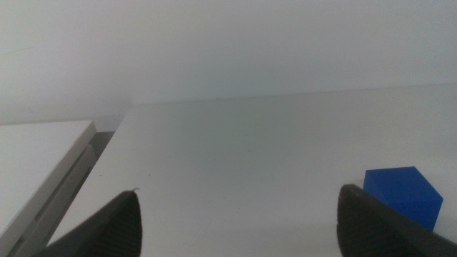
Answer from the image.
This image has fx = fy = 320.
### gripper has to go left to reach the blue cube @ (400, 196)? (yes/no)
no

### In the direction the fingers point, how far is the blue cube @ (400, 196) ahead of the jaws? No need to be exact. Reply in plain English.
Along the gripper's pointing direction, the blue cube @ (400, 196) lies ahead of the fingertips by 14 centimeters.

